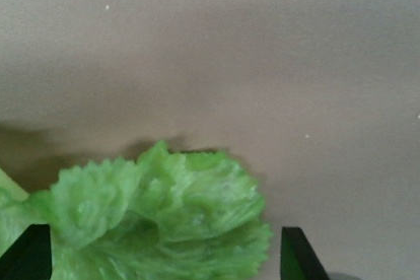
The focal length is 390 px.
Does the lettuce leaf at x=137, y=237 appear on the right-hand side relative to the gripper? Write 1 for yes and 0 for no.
0
